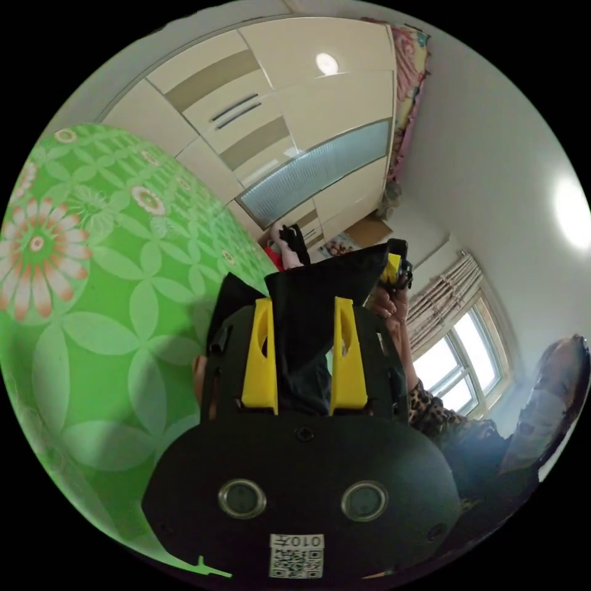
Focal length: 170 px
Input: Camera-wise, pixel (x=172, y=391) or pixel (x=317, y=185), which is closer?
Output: Pixel (x=172, y=391).
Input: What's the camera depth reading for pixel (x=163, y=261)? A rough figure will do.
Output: ~0.2 meters.
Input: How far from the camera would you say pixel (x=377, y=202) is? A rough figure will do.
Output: ~2.1 meters.
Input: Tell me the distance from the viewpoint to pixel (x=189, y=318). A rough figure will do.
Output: ~0.2 meters.
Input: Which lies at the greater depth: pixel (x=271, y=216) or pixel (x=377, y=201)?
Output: Pixel (x=377, y=201).
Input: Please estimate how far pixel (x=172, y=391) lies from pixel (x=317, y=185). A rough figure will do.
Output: ~1.7 meters.
